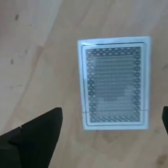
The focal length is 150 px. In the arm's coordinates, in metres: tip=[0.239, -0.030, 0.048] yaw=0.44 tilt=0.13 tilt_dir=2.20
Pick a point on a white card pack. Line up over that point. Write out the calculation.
White card pack: at (114, 84)
Going straight down, the gripper lands at: (108, 95)
Gap right in the picture ≈ 0.006 m
Gap up in the picture ≈ 0.010 m
Picture right, in the arm's axes = (cos(yaw), sin(yaw)) = (cos(0.44), sin(0.44)) = (0.905, 0.426)
Picture up, in the arm's axes = (-sin(yaw), cos(yaw)) = (-0.426, 0.905)
Move = gap right · picture right + gap up · picture up = 0.006 · (0.905, 0.426) + 0.010 · (-0.426, 0.905) = (0.001, 0.012) m
Target = tip + move = (0.239, -0.030) + (0.001, 0.012) = (0.240, -0.018) m
Length of the move = √(0.001² + 0.012²) = 0.012 m
Lined up to begin with (within 0.02 m)? 0.012 < 0.02, so yes
